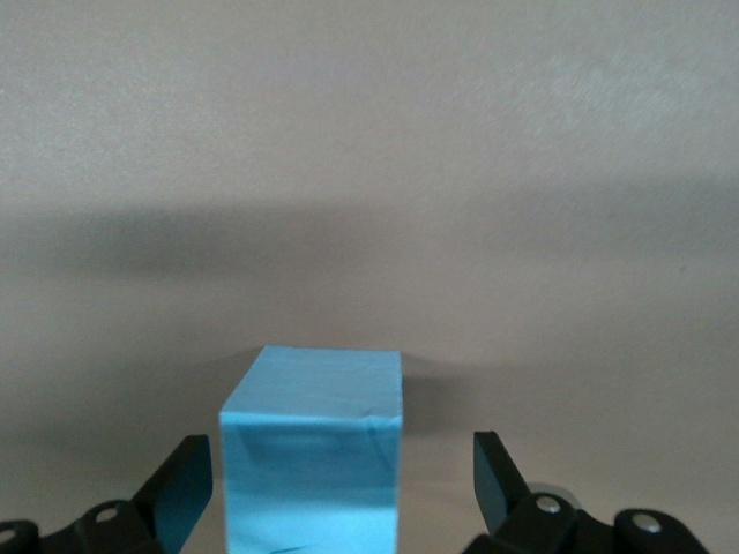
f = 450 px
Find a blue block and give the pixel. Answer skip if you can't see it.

(312, 456)

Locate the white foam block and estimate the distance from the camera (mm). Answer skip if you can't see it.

skip

